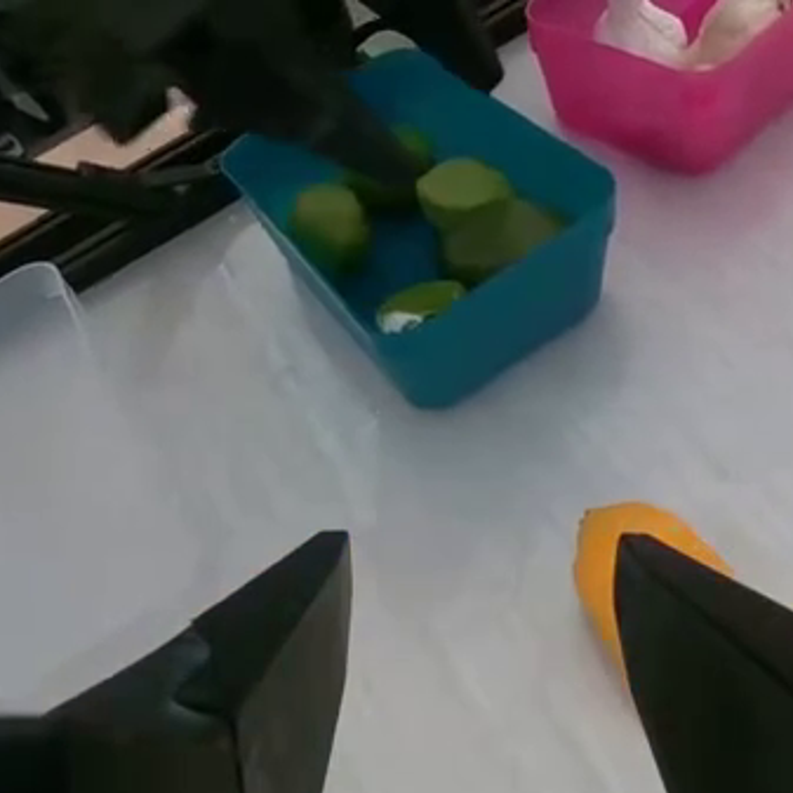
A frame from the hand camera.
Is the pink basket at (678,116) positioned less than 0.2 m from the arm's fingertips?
No

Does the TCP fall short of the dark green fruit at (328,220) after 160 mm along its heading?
Yes

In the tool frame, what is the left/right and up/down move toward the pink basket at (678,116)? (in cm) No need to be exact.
Move 11 cm to the right and 7 cm up.

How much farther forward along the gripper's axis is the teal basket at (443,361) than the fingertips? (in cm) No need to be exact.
Something like 22 cm.

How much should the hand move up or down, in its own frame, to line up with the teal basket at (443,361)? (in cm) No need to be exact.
For the arm to point straight at the teal basket at (443,361), its up/down shift in the gripper frame is 3 cm down.

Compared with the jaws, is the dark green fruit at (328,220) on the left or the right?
My answer: left.

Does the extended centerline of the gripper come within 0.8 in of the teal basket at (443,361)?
No

